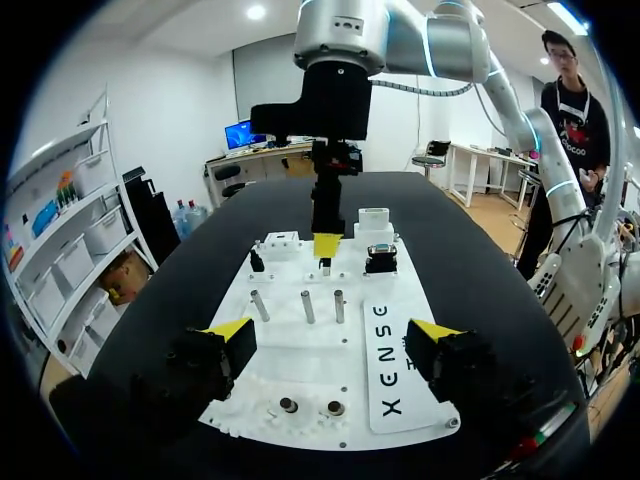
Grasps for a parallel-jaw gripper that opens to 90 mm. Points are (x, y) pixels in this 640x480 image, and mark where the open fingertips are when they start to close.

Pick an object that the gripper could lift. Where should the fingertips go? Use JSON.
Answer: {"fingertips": [[259, 252], [304, 240]]}

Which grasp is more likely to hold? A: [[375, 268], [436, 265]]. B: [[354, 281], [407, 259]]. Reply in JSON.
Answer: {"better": "B", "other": "finger_hits_object"}

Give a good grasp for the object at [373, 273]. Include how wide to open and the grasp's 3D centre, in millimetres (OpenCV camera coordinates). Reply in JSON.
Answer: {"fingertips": [[348, 269], [412, 265]], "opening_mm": 82, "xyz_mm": [64, 29, 256]}

